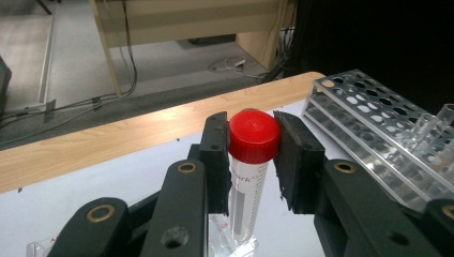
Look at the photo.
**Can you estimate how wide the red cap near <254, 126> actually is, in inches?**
About 0.8 inches

